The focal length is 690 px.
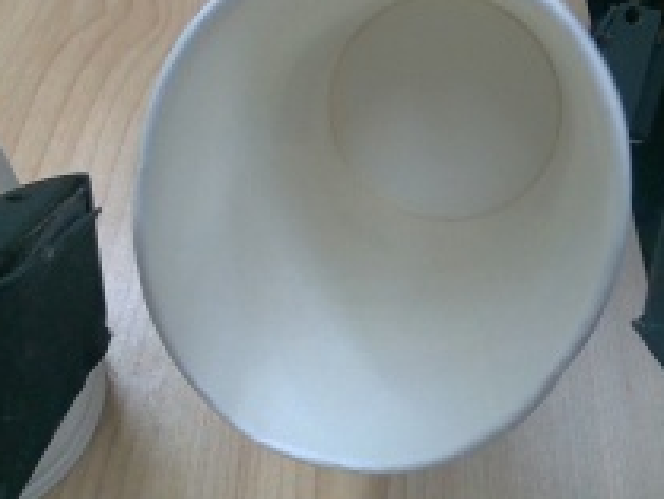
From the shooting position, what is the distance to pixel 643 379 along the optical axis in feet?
0.716

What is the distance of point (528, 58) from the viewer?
13.2 centimetres

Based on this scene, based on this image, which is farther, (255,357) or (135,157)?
(135,157)

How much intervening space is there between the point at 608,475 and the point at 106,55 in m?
0.247

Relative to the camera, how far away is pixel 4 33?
0.295 m

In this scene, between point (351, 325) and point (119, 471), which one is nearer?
point (351, 325)

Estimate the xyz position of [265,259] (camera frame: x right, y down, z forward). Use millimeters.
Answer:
(-11, 1, 110)

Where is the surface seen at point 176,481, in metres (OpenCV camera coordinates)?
(-0.043, 0.064, 0.194)

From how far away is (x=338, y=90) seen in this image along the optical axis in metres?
0.140

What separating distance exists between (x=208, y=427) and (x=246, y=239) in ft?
0.369

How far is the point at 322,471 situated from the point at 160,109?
0.139 metres

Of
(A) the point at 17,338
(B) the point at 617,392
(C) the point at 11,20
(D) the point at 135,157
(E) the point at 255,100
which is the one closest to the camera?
(A) the point at 17,338

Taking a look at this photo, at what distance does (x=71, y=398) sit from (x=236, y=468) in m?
0.111

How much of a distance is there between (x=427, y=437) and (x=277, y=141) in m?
0.053

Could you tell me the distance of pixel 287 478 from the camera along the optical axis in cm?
19.6

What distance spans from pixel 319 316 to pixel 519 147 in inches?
2.27

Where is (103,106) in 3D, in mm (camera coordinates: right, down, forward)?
(-91, -57, 274)

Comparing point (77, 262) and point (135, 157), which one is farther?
point (135, 157)

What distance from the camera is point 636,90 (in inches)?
4.81

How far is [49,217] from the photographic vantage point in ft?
0.290

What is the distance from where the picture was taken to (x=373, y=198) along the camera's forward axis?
0.145 metres

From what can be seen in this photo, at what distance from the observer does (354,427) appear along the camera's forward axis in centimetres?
10.8

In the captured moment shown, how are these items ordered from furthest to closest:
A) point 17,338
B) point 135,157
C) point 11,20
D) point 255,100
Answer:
1. point 11,20
2. point 135,157
3. point 255,100
4. point 17,338
